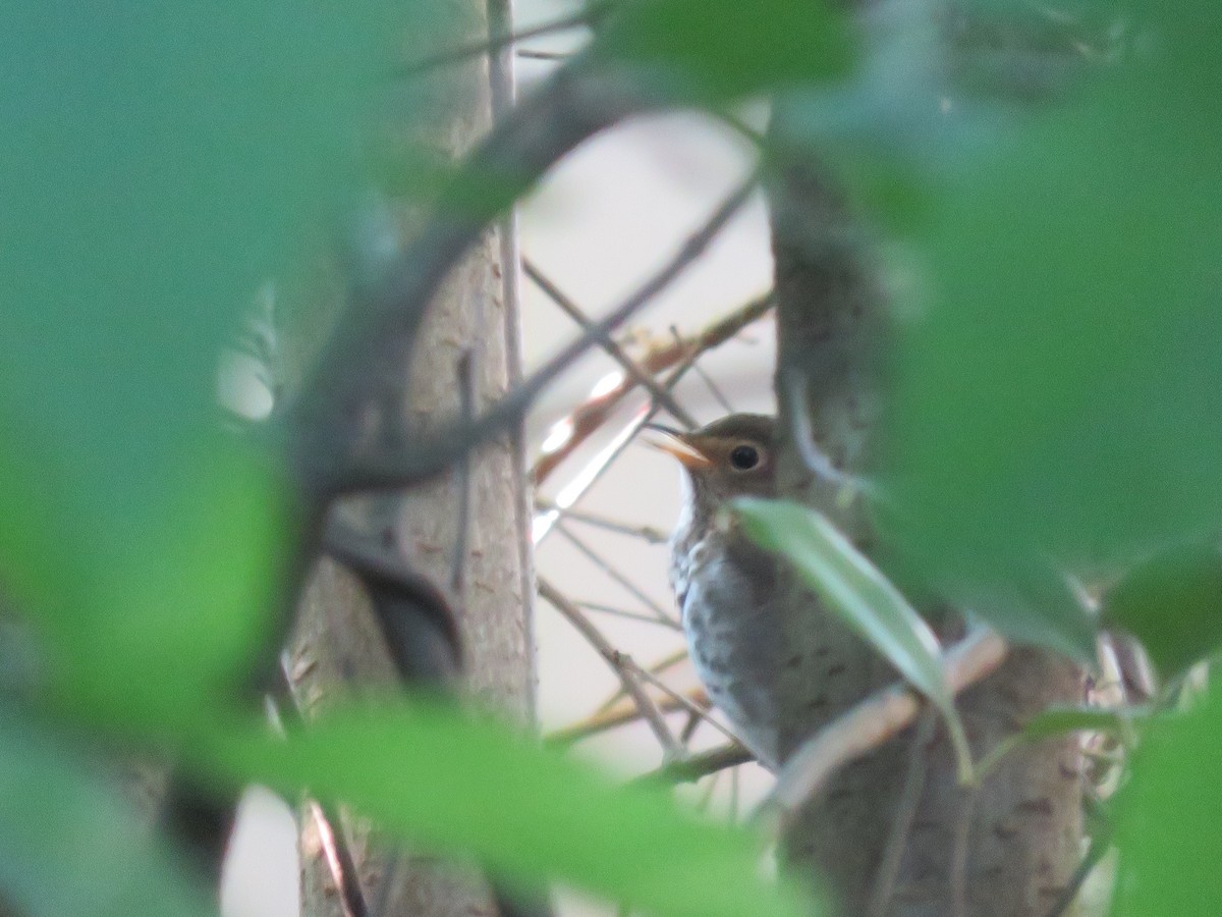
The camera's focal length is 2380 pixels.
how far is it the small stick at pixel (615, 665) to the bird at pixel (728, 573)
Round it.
2 inches
